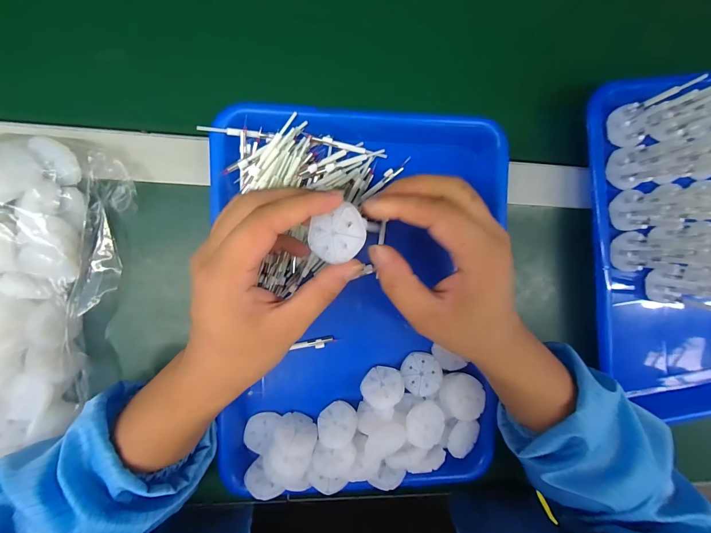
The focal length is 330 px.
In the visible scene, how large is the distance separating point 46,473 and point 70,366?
0.084 m

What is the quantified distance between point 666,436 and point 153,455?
0.392 m

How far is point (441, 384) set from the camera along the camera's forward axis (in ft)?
0.983

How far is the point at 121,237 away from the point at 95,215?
24 mm

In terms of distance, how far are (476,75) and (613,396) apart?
2.211 ft

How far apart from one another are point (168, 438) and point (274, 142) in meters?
0.227

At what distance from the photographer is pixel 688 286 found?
0.334 m

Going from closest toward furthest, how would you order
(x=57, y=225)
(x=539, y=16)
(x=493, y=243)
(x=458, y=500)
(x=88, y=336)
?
(x=493, y=243) < (x=57, y=225) < (x=88, y=336) < (x=458, y=500) < (x=539, y=16)

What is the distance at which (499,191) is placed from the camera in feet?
0.943

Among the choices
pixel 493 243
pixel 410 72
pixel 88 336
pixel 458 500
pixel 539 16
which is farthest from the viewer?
pixel 410 72

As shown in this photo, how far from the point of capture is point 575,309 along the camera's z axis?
33.6 cm

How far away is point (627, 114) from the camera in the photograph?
11.80 inches

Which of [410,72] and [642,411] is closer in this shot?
[642,411]

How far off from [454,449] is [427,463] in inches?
1.26

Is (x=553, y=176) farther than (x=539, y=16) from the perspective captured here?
No

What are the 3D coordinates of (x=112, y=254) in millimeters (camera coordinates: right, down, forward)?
(-204, -10, 274)

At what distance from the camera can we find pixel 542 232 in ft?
1.064

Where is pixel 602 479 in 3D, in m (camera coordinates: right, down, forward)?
(0.190, 0.164, 0.251)

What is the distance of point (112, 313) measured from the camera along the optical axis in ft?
0.943

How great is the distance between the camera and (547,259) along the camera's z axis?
12.99 inches

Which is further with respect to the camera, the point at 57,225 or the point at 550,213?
the point at 550,213

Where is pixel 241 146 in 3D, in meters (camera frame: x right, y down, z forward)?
(-0.091, -0.096, 0.261)

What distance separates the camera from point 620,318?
0.328 metres
